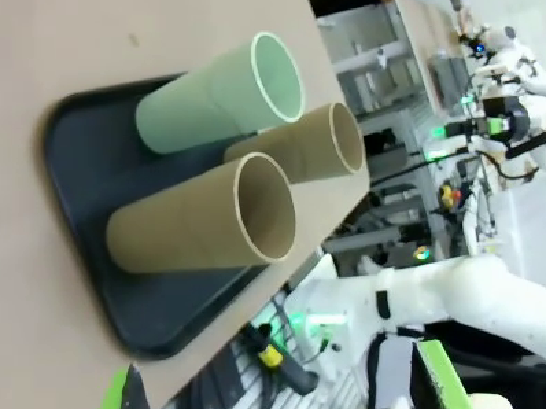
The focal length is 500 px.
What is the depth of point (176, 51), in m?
0.59
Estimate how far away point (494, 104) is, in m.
0.82
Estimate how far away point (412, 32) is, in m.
2.06
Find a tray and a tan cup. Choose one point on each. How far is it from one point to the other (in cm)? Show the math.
Tray: pixel (103, 168), depth ≈ 45.7 cm
Tan cup: pixel (228, 217), depth ≈ 35.0 cm
Difference in the image plane ≈ 12.9 cm
Depth difference = 45.7 - 35.0 = 10.7 cm
Total distance = √(difference in the image plane² + depth difference²) = √(12.9² + 10.7²) = 16.8 cm
